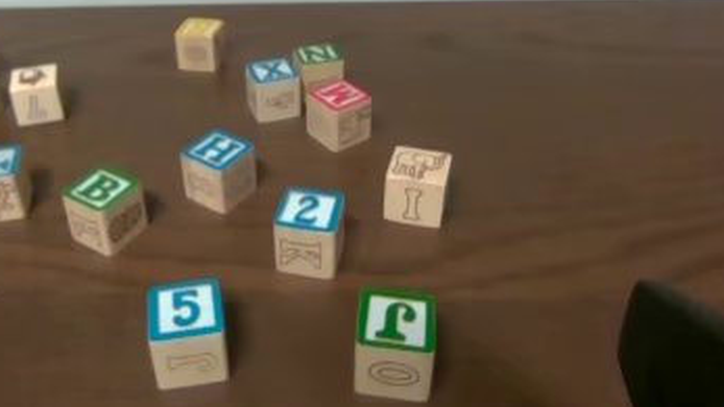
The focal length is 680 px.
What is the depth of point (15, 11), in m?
0.630
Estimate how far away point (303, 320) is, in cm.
30.6
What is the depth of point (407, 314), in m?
0.269
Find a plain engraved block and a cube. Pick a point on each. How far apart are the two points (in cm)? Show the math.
Plain engraved block: at (422, 165), depth ≈ 35.0 cm
Cube: at (218, 161), depth ≈ 36.1 cm
Difference in the image plane ≈ 10.6 cm
Depth difference = 36.1 - 35.0 = 1.1 cm
Distance = √(difference in the image plane² + depth difference²) = √(10.6² + 1.1²) = 10.7 cm
